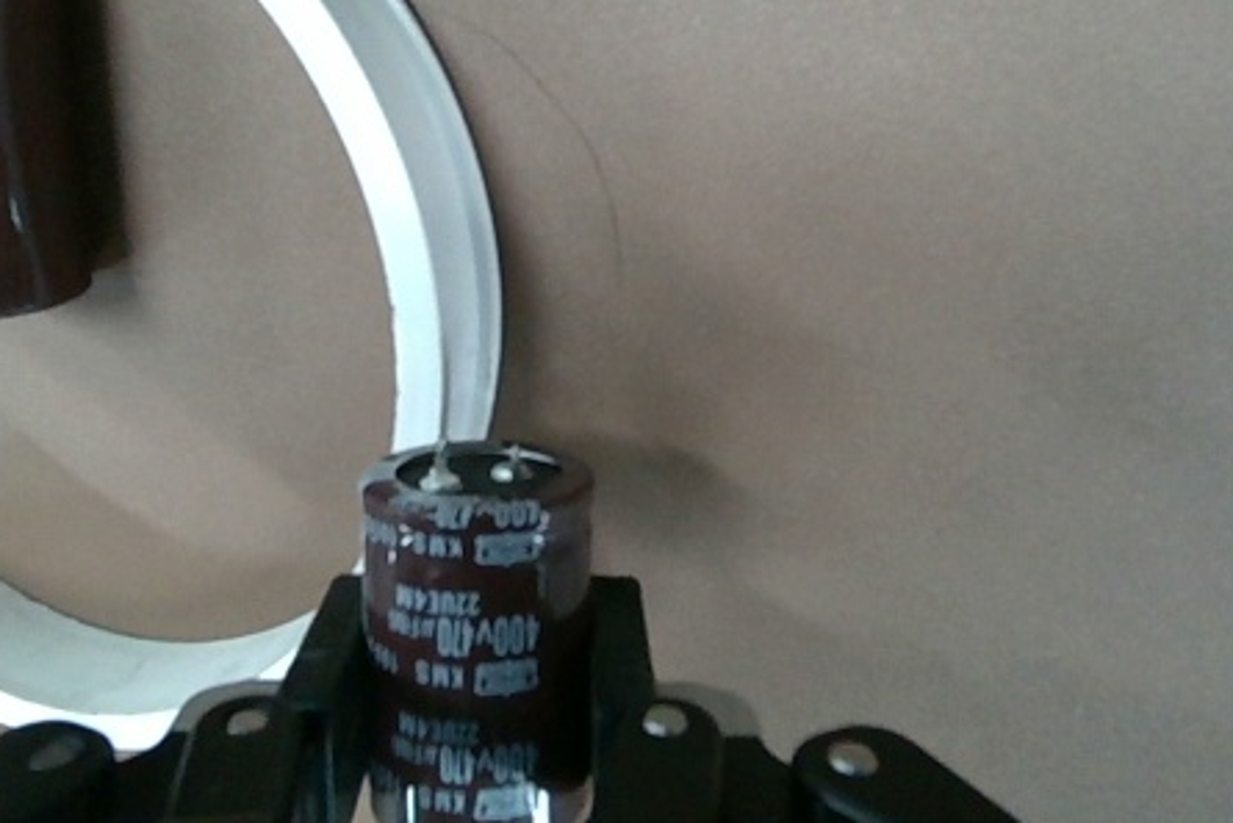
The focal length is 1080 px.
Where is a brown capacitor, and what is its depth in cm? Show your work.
Location: (472, 647)
Endpoints: (368, 649), (587, 652)
Span in pixels = √((587 − 368)² + (652 − 649)²) = 219 px
Physical span ≈ 2.7 cm
Depth = focal length × physical span / span in pixels = 1080 × 2.7 / 219 = 13.3 cm
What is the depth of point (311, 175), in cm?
17.8
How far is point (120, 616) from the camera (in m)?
0.215
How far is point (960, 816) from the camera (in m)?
0.100
